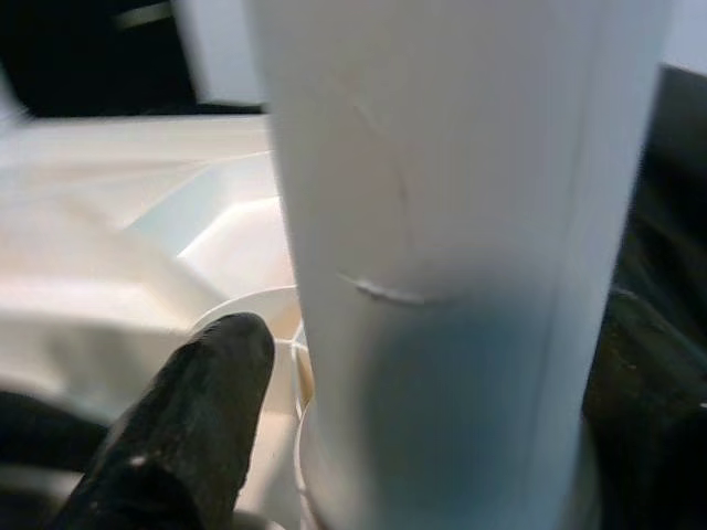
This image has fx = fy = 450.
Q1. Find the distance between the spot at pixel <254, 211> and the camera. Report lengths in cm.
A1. 30.0 cm

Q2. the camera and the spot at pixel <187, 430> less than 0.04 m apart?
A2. No

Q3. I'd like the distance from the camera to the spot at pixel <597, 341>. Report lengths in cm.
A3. 6.4 cm

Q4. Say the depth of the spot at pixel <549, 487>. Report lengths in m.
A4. 0.064 m

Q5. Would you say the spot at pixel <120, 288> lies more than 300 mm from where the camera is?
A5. No

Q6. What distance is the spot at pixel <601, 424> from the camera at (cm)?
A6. 6.2 cm

